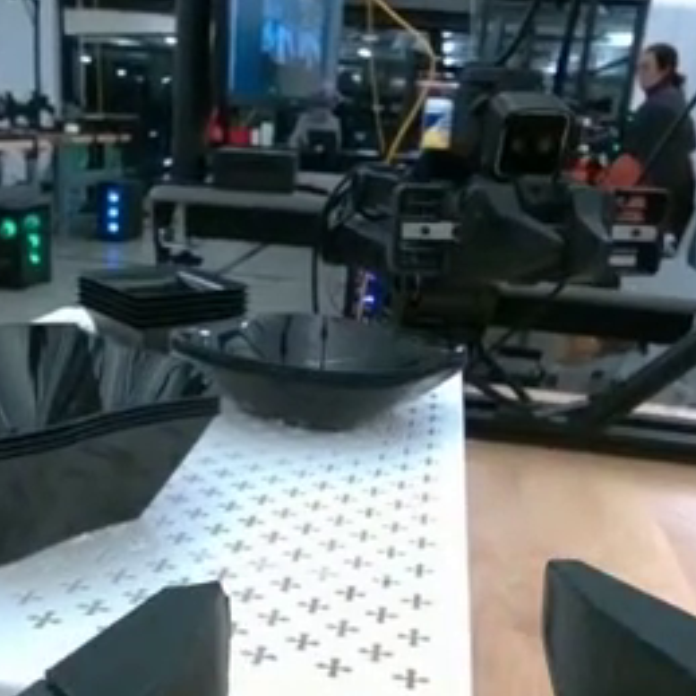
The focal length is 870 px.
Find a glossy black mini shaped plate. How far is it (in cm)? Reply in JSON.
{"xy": [305, 390], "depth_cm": 32.1}
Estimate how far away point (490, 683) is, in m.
0.413
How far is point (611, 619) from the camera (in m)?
0.086
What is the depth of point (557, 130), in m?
0.560
